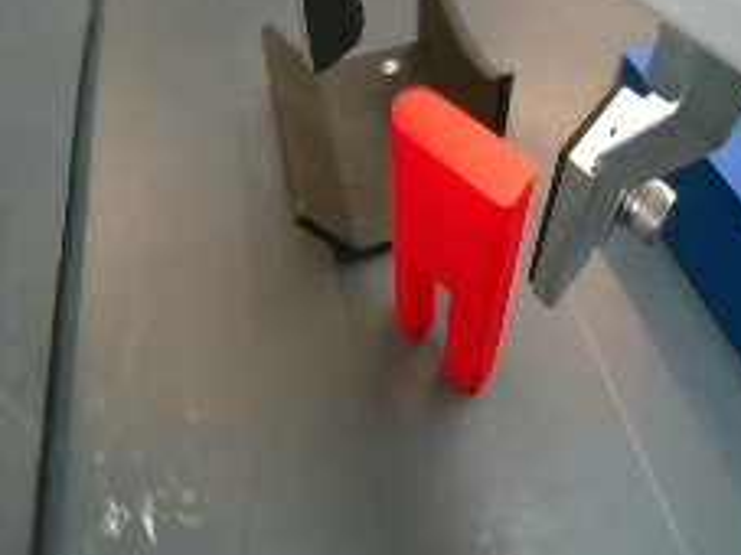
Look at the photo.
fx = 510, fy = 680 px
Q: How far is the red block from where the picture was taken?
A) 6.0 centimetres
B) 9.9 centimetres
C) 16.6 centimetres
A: C
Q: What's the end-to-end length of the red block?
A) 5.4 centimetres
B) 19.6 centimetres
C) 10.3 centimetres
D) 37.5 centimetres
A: C
